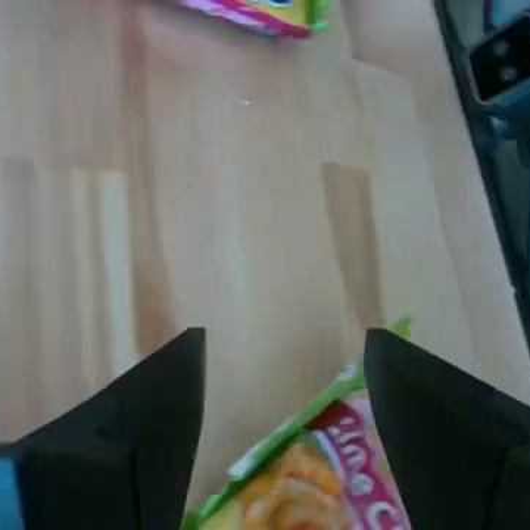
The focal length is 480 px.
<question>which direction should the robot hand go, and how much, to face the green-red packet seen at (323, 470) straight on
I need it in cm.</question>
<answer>1.2 right; 4.9 down</answer>
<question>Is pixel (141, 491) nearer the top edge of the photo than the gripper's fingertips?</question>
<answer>no</answer>
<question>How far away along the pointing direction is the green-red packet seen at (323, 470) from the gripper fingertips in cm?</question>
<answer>1.5</answer>
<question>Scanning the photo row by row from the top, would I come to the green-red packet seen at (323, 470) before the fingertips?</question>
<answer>no</answer>
